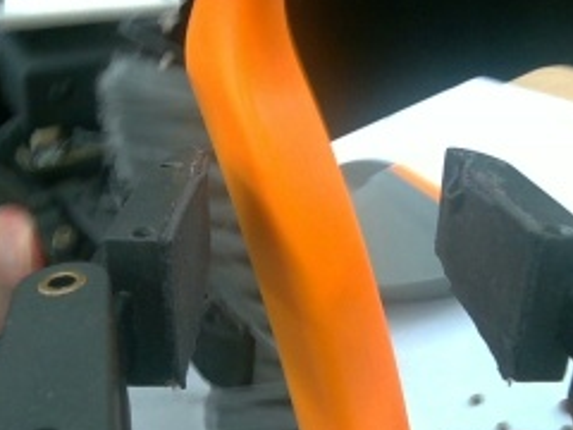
> Depth estimate for pixel (552, 218), please.
[A] 7.7 cm [B] 5.0 cm
[A]
> I want the one farther from the camera, pixel (194, 426) or pixel (488, 290).
[A] pixel (194, 426) [B] pixel (488, 290)
[A]
> Compute the depth of pixel (404, 113) in camera coordinates.
[A] 56.1 cm [B] 117.5 cm [C] 245.9 cm [D] 26.8 cm
[A]
